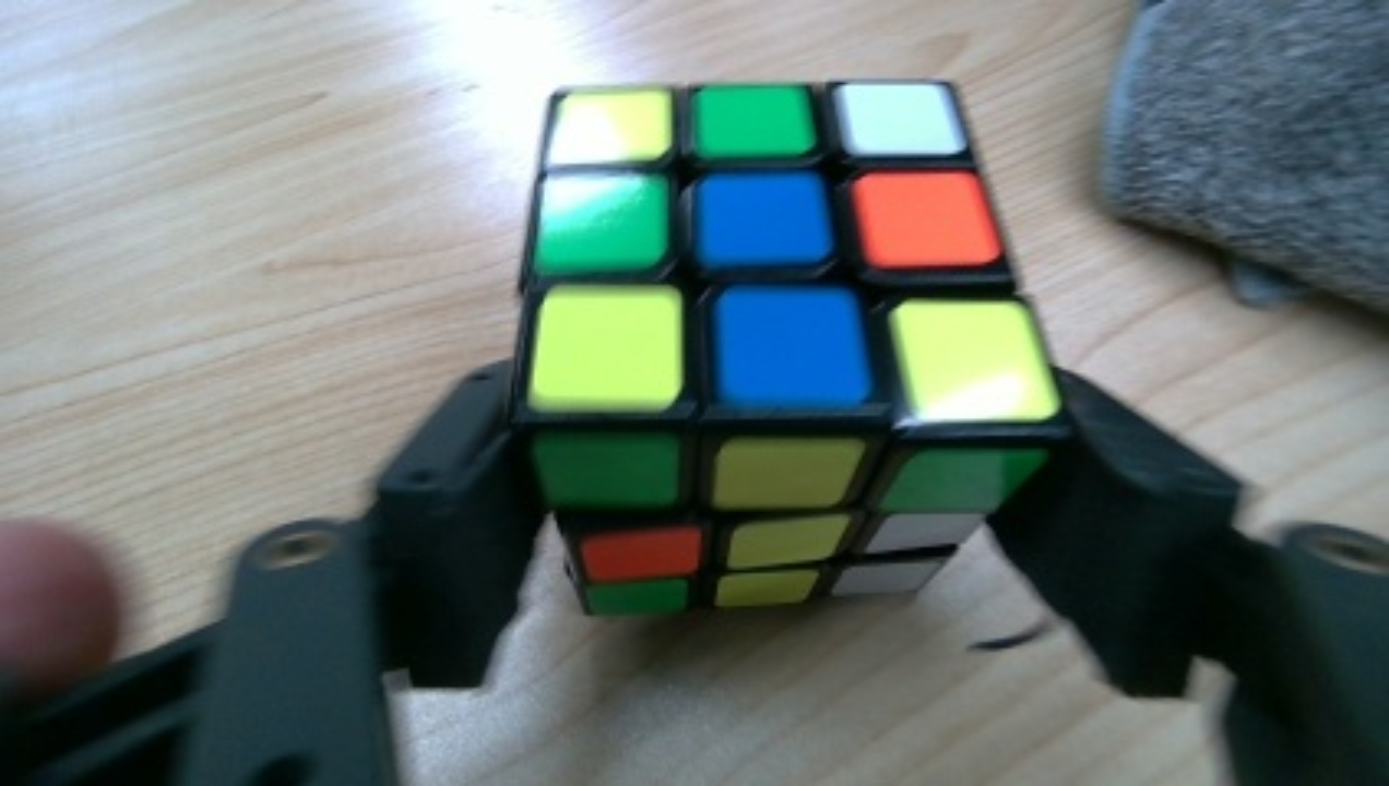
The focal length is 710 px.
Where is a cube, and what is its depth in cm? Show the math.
Pixel: (784, 329)
Edges: (518, 357), (1035, 324)
Size in the image = sqrt((1035 - 518)^2 + (357 - 324)^2) = 518 px
Actual size ≈ 5.2 cm
Distance from the camera = focal length * actual size / size in the image = 710 * 5.2 / 518 = 7.1 cm
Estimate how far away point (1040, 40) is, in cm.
19.8
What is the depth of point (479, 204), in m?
0.167
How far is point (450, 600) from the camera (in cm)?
6.7
